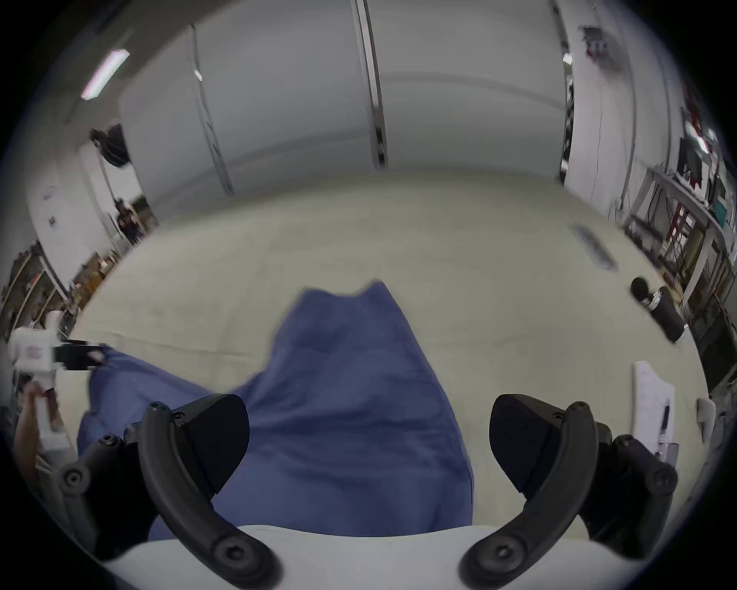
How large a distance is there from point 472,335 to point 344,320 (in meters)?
0.140

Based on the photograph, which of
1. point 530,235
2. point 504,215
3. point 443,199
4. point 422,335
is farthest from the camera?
point 443,199

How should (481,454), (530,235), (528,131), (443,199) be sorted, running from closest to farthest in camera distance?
(481,454) < (530,235) < (443,199) < (528,131)

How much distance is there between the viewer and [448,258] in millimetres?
306

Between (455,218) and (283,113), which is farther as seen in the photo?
(283,113)

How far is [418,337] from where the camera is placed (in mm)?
220

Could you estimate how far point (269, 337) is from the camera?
0.238m

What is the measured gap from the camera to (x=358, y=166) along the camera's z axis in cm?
110.9

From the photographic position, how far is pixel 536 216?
15.47 inches

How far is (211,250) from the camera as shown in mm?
425

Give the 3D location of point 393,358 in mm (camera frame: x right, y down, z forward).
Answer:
(24, 61, 204)

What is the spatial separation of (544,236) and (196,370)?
619 mm

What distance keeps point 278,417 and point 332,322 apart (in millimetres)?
117

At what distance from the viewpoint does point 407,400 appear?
17.5 cm

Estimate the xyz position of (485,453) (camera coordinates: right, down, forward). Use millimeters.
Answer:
(97, 130, 133)

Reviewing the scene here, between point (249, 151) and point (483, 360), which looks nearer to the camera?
point (483, 360)

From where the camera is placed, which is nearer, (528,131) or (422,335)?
(422,335)

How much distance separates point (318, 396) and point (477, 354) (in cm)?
16.1

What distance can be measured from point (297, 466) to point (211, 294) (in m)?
0.303

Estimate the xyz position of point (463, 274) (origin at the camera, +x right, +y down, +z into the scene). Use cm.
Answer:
(13.0, -2.9, 27.9)

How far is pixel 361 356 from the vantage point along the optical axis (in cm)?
21.0

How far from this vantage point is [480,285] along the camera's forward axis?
262 mm

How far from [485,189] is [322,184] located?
51.0cm
